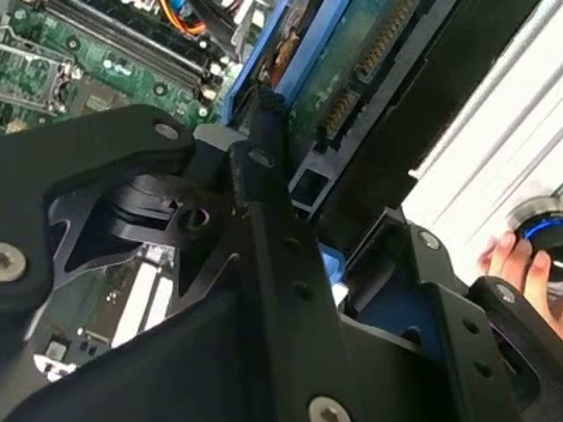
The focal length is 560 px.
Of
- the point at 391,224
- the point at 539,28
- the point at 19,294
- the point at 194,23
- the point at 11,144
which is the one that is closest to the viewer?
the point at 19,294

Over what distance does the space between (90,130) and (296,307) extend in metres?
0.049

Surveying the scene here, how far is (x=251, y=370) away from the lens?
0.071 m

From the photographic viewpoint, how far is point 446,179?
50.6cm

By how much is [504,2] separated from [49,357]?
376mm

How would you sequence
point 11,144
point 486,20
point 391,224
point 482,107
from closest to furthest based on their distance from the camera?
point 11,144 → point 486,20 → point 391,224 → point 482,107

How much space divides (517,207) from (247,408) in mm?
501

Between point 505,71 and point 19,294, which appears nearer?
point 19,294

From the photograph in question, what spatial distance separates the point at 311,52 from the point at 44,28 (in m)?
0.343

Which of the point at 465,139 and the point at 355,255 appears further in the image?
the point at 465,139

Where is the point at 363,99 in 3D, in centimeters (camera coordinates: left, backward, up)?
(-1.8, -11.9, 2.4)

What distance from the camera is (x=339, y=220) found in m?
0.134

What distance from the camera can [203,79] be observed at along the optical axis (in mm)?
429

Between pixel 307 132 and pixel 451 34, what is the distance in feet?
0.129

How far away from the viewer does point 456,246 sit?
54.6 cm

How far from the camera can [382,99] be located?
0.118 meters

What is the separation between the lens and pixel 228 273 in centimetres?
9.3

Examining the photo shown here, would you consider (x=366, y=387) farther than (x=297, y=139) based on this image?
No

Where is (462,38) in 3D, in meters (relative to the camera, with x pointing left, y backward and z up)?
(-0.036, -0.109, 0.034)

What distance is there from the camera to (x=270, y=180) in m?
0.112

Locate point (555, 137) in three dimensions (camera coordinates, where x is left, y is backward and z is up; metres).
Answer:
(-0.237, -0.481, 0.064)

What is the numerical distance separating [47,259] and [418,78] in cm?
8.0

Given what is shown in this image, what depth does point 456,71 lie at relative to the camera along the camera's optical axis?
11.3 cm
